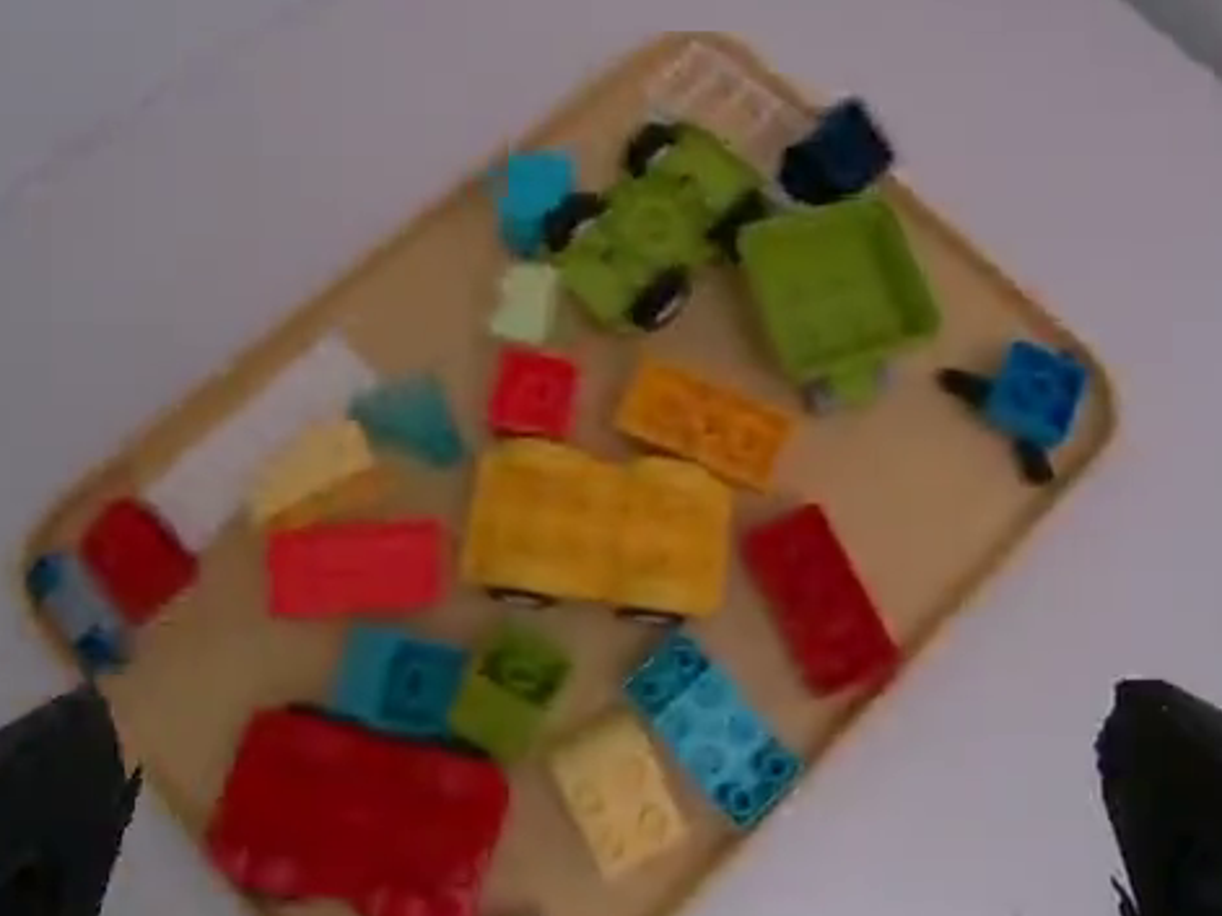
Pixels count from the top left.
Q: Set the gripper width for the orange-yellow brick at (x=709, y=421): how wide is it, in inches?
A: 1.3 inches.
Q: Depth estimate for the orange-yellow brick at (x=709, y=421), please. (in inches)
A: 15.5 inches.
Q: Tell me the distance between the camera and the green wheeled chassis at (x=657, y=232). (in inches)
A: 16.4 inches.
